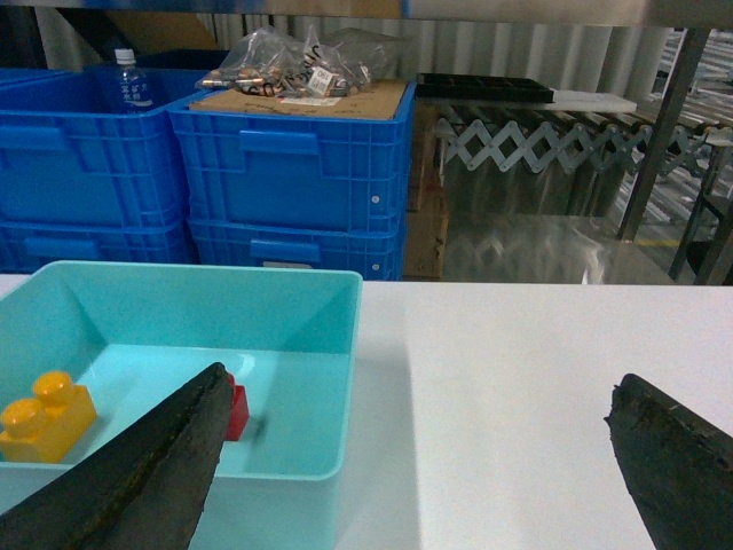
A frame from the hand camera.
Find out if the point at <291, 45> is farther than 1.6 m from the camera No.
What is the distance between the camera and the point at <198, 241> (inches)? 27.6 in.
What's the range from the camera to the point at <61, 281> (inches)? 18.0 in.
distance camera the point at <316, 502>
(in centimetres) 26.3 cm.
